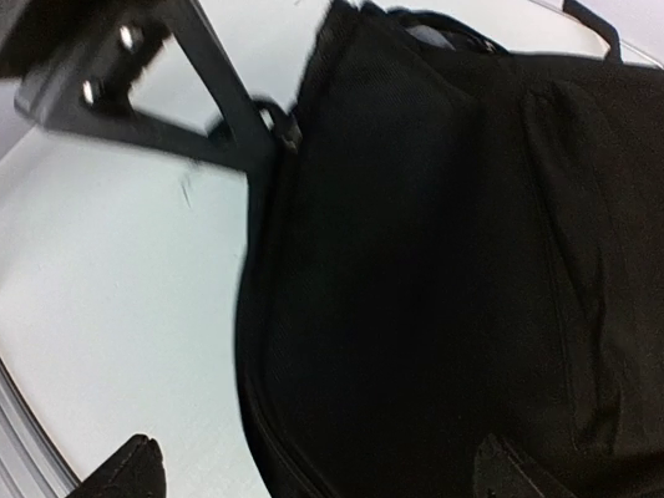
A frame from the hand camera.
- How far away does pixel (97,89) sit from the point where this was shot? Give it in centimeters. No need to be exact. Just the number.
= 11
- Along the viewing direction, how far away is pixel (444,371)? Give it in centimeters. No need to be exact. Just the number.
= 20
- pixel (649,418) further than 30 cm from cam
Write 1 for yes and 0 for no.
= 0
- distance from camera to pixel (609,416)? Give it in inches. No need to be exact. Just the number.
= 7
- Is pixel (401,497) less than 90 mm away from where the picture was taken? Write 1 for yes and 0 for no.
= 0
